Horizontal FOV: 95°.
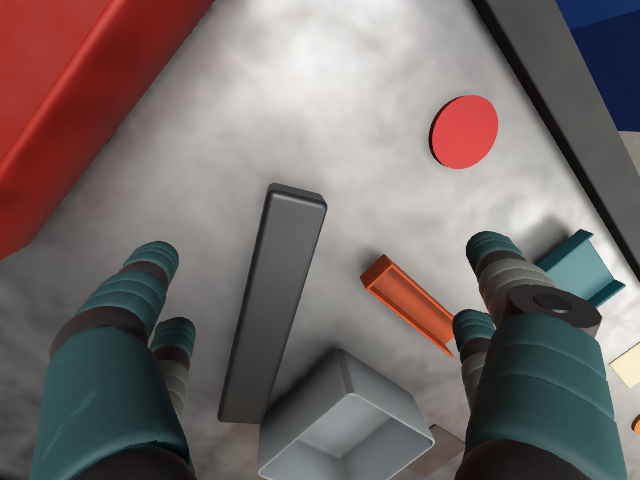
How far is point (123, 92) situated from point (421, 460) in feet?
1.869

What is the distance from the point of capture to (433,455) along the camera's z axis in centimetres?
44.2

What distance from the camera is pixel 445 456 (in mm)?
447

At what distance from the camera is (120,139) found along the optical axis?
0.223 metres

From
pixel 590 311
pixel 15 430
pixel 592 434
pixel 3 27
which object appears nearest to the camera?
pixel 592 434

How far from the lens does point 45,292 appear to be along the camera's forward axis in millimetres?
262

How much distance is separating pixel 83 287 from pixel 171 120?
0.173 metres

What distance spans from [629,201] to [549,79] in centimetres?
16.6

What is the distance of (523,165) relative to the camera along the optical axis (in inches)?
11.00

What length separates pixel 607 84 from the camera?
79.3cm

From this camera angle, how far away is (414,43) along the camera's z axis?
22.6cm

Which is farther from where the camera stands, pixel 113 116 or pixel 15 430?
pixel 15 430

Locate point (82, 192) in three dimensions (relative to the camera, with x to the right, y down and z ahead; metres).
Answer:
(-0.190, -0.038, 0.234)

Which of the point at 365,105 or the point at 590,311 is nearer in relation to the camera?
the point at 590,311

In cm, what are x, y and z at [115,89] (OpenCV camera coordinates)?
(-12.0, -8.8, 17.1)

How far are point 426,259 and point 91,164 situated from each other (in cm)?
30.9

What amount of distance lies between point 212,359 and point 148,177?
199 mm

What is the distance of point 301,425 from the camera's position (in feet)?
0.938

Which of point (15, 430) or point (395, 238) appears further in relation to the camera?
point (15, 430)

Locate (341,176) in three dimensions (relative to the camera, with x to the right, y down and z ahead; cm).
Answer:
(1.9, -5.6, 25.9)

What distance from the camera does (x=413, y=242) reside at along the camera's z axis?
29.6 cm

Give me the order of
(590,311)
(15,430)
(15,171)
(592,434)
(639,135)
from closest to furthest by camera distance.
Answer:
(592,434), (590,311), (15,171), (15,430), (639,135)

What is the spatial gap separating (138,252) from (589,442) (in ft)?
0.410
